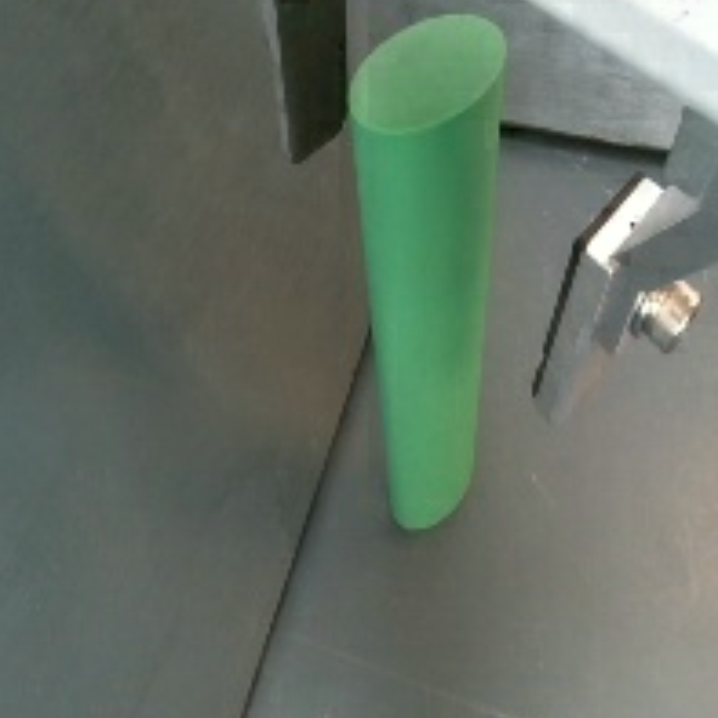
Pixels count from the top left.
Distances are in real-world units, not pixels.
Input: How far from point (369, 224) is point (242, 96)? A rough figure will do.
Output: Roughly 0.14 m
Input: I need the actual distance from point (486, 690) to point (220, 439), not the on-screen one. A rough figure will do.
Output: Roughly 0.12 m
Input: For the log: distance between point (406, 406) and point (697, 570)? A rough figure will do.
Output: Roughly 0.14 m
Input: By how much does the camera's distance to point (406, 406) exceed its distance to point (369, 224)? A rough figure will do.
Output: Roughly 0.04 m
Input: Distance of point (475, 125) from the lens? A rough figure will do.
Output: Roughly 0.13 m
